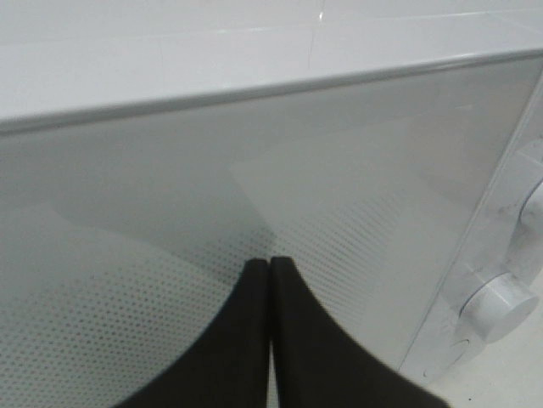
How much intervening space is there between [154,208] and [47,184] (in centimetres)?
2.4

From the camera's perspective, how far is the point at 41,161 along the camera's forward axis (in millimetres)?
84

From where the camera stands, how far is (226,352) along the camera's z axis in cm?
7.4

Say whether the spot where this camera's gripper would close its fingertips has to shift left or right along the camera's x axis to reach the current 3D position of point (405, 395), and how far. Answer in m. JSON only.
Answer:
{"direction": "right", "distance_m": 0.019}

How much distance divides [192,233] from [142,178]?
0.90 inches

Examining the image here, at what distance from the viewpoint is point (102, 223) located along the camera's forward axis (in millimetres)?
97

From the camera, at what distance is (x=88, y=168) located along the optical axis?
89 mm

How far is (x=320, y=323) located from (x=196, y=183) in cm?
4.4

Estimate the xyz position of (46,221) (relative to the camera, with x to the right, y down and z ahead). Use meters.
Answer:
(-0.048, 0.008, 0.090)

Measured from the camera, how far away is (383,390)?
0.197 ft

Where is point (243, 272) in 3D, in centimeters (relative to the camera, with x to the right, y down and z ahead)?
(-0.7, 2.2, 10.7)

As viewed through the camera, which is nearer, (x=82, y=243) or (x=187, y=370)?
(x=187, y=370)

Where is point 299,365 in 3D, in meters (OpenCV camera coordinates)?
(0.005, 0.029, 0.069)

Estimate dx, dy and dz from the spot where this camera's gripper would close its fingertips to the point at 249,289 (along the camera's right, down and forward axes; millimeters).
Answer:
(-5, -8, -23)

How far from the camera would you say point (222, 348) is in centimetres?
7.5

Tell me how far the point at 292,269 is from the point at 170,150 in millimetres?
43

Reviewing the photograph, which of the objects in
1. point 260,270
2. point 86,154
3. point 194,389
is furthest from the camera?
point 260,270

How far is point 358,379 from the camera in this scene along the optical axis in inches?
2.51

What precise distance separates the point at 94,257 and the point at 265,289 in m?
0.042

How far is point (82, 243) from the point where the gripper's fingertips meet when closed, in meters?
0.052

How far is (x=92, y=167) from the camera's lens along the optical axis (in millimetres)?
89

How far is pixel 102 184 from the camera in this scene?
92 millimetres

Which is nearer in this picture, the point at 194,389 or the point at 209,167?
the point at 194,389

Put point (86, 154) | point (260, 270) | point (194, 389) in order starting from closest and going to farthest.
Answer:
point (194, 389) → point (86, 154) → point (260, 270)

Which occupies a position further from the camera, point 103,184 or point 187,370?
point 103,184
